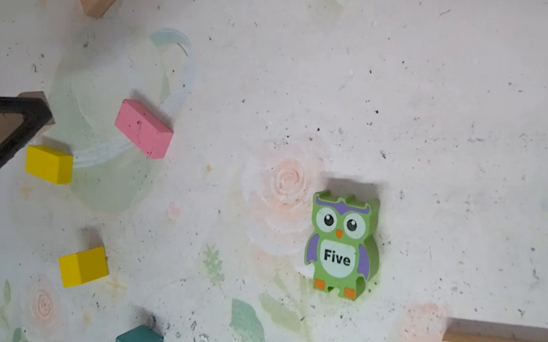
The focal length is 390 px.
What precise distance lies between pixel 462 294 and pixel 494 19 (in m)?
0.177

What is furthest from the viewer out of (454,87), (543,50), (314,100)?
(314,100)

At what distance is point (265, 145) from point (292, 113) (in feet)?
0.121

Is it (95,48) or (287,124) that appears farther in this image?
(95,48)

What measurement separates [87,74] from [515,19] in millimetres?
435

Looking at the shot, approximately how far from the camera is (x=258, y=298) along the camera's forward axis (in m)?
0.358

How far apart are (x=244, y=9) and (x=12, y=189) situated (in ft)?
1.319

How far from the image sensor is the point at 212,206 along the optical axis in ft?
1.256

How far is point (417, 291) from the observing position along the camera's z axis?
0.272 metres

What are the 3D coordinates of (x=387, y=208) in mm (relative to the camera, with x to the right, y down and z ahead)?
(86, 26, 281)

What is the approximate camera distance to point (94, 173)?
48.0cm

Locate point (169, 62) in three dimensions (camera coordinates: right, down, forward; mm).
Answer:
(-96, -99, 404)

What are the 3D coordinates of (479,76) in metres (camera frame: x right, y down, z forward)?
(0.138, -0.059, 0.236)

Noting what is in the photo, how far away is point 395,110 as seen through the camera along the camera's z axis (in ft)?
0.894

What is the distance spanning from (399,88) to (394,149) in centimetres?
4.2

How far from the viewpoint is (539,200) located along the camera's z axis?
220 mm

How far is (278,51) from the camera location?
0.330 m

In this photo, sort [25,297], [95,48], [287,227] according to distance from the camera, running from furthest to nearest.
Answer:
[25,297] → [95,48] → [287,227]

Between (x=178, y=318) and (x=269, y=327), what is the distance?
10.8 centimetres

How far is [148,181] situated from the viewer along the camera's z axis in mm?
431

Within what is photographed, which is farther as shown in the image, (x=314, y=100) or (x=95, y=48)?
(x=95, y=48)

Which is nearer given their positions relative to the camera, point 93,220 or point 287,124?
point 287,124

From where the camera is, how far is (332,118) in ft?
0.996
